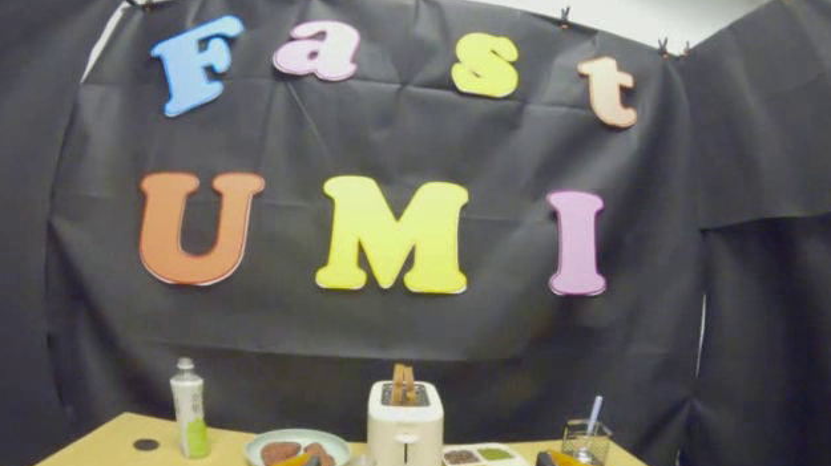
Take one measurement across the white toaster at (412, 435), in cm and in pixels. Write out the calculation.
Physical size ≈ 12.0 cm
Edges: (366, 435), (442, 435)
Size in pixels = 442 - 366 = 76 px
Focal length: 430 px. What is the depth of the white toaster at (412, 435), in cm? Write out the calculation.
Distance from the camera = focal length * physical size / size in pixels = 430 * 12.0 / 76 = 67.9 cm
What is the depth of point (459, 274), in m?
0.98
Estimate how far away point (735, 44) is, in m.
0.83
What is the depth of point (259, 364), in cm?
88.4
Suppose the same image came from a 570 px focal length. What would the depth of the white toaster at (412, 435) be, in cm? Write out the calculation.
Distance from the camera = focal length * physical size / size in pixels = 570 * 12.0 / 76 = 90.0 cm
